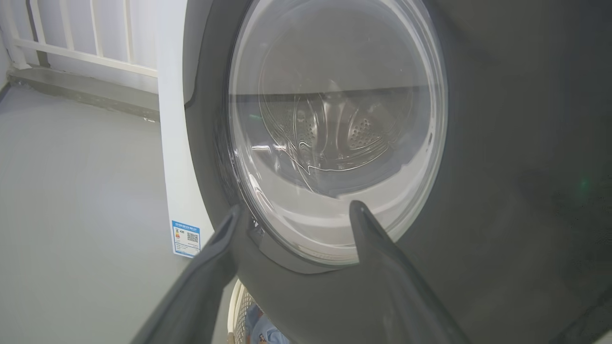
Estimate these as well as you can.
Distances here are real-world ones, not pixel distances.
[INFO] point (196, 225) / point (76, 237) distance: 35.5 cm
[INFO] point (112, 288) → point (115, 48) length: 126.8 cm
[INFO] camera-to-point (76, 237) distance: 58.6 cm
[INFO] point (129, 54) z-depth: 117.7 cm
